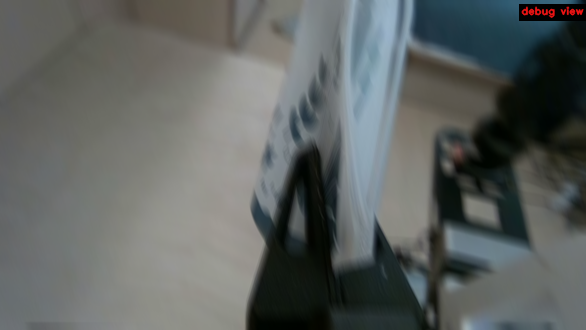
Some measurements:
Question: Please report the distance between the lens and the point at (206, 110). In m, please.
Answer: The distance from the camera to the point at (206, 110) is 0.36 m.

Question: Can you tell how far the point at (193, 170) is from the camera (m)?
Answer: Measured from the camera, the point at (193, 170) is 0.31 m away.

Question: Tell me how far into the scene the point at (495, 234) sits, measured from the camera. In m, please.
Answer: The range from the camera to the point at (495, 234) is 0.50 m.

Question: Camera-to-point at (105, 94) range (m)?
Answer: Measured from the camera, the point at (105, 94) is 0.34 m away.

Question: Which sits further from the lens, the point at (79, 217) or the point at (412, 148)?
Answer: From the camera's viewpoint, the farther of the point at (412, 148) and the point at (79, 217) is the point at (412, 148).

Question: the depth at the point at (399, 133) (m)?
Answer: Looking through the camera, the point at (399, 133) is about 1.54 m away.

